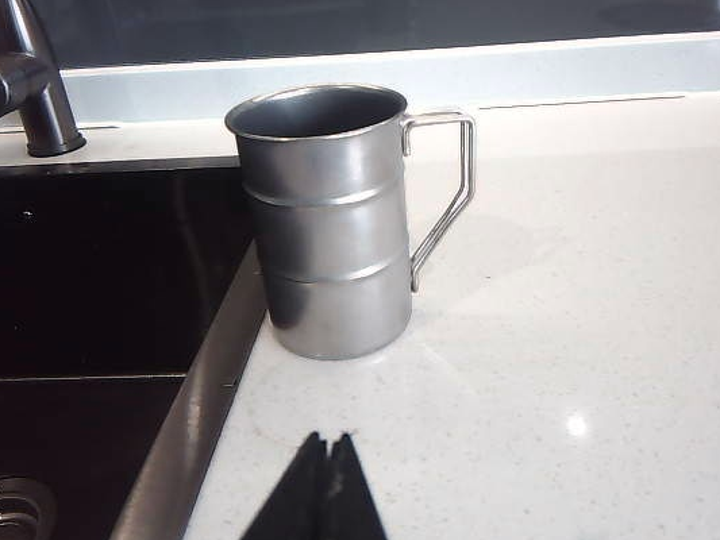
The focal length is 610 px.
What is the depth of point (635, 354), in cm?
26.6
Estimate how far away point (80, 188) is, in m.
0.473
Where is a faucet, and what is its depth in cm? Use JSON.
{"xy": [20, 77], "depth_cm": 49.1}
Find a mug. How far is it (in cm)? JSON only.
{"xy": [323, 149], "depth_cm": 22.5}
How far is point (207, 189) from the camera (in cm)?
47.2
